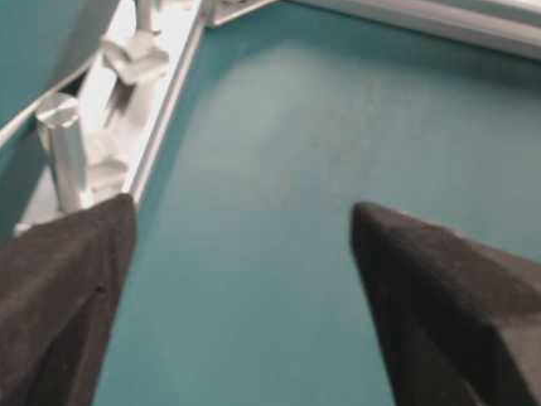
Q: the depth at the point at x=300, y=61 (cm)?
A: About 33.4 centimetres
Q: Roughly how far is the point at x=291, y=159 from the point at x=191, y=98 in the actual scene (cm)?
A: About 4.7 centimetres
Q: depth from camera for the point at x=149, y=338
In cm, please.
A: About 26.9 centimetres
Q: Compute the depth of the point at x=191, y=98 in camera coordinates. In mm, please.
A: About 318 millimetres
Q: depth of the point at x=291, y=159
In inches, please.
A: About 12.2 inches
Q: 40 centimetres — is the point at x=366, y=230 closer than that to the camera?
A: Yes
